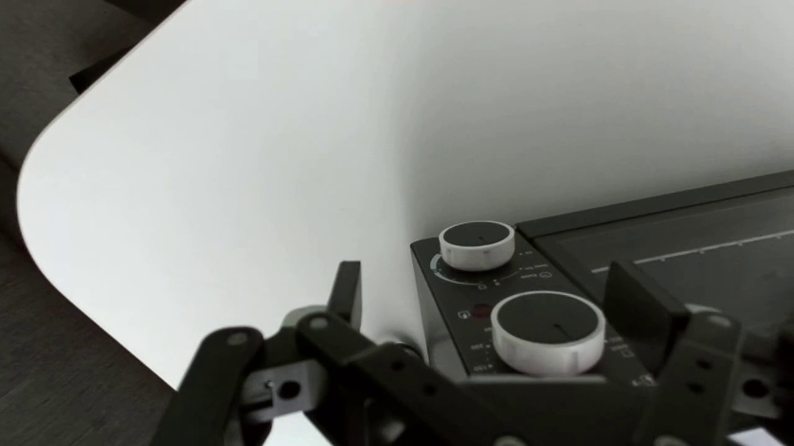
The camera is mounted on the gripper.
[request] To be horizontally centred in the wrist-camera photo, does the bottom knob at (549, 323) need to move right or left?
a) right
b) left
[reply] b) left
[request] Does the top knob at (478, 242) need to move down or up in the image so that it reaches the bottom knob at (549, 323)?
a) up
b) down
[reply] b) down
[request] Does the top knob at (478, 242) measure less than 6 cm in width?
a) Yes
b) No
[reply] a) Yes
